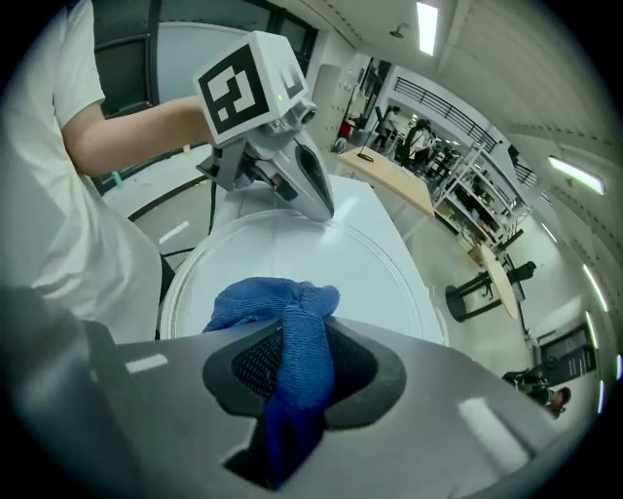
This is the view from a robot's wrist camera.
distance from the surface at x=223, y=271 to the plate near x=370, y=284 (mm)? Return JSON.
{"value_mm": 169}
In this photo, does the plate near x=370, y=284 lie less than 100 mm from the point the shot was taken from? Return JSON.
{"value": false}
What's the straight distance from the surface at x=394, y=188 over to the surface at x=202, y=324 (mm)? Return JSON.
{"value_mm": 1390}
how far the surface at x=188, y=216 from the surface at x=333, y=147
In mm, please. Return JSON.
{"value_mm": 3528}
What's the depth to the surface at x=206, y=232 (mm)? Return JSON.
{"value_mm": 1226}
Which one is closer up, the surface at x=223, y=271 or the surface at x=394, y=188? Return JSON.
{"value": "surface at x=223, y=271"}
